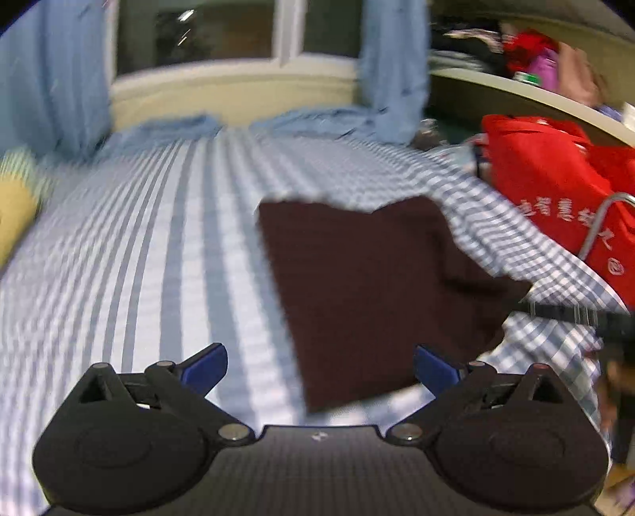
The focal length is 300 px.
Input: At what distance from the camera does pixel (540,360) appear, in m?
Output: 0.296 m
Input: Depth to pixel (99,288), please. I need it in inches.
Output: 13.7 in
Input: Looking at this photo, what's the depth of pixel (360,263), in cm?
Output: 39.9 cm
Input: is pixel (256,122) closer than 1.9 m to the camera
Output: Yep
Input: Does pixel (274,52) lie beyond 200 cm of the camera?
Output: Nope
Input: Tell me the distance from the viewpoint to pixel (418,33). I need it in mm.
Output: 872 mm
